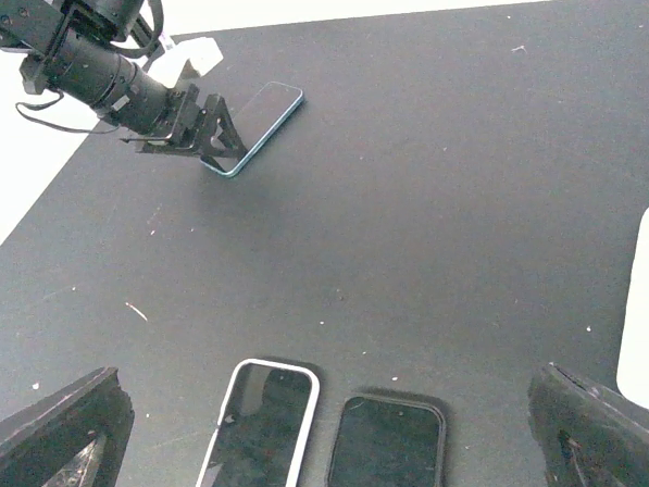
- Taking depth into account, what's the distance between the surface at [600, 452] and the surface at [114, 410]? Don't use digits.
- nine centimetres
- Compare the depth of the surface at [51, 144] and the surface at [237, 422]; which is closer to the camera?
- the surface at [237, 422]
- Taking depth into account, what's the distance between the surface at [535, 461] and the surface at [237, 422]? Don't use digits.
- twenty-one centimetres
